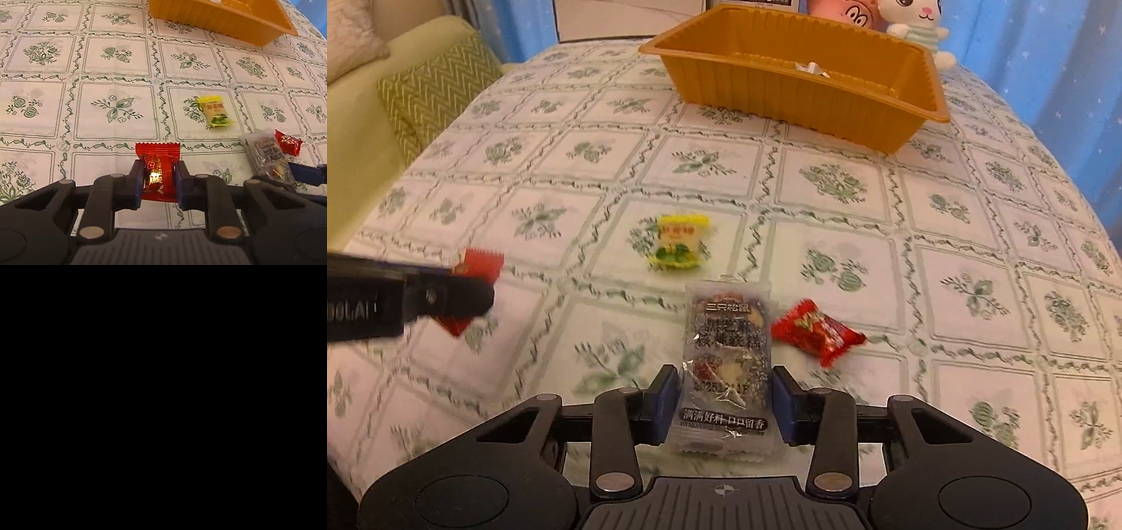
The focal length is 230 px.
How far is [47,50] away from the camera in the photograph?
26.5 centimetres

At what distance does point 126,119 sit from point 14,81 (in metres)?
0.143

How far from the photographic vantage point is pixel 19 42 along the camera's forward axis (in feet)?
0.855

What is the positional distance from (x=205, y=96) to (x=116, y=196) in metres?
0.213

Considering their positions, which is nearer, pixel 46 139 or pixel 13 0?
pixel 46 139

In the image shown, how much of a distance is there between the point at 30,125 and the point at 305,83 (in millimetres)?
415

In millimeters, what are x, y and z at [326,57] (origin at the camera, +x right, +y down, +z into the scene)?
(394, -168, 441)

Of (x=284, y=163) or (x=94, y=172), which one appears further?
(x=284, y=163)

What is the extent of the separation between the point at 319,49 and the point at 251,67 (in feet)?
0.951

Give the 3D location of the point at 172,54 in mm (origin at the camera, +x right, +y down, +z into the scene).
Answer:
(12, -108, 310)

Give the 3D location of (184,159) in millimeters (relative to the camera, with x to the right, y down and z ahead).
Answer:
(20, 27, 230)

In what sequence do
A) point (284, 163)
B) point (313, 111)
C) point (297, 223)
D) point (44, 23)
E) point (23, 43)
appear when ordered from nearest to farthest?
point (297, 223), point (284, 163), point (23, 43), point (44, 23), point (313, 111)

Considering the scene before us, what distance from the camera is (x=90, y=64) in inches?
10.55

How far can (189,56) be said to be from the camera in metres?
0.316

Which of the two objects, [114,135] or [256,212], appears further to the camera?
[114,135]

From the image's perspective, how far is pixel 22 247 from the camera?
0.050 metres

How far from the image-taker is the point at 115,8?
13.51 inches

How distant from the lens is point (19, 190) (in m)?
0.174

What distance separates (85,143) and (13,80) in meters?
0.122

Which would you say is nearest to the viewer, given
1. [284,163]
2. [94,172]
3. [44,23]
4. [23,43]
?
[94,172]

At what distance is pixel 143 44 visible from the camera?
1.011 ft

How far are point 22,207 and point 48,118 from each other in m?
0.164

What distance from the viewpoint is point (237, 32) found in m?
0.354
